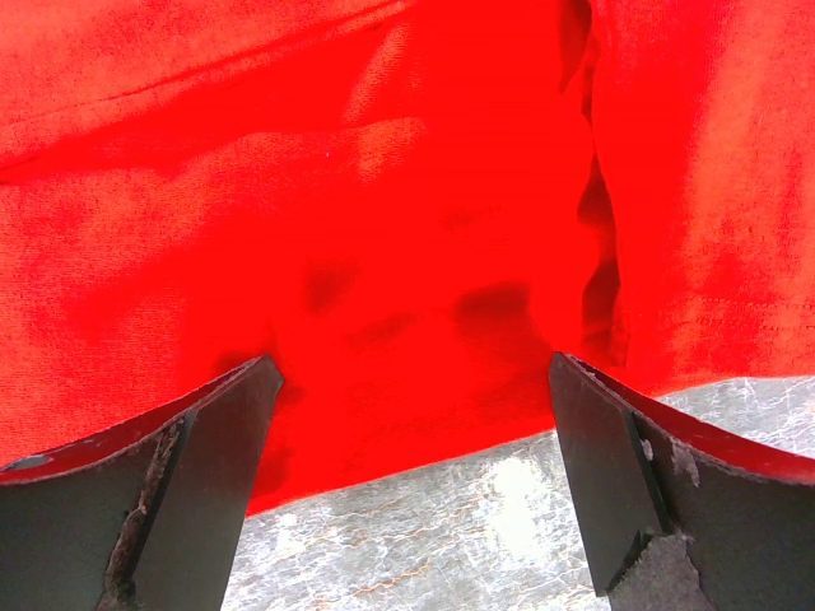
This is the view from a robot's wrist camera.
From the lens, the red cloth at (x=405, y=197) is about 6 in away.
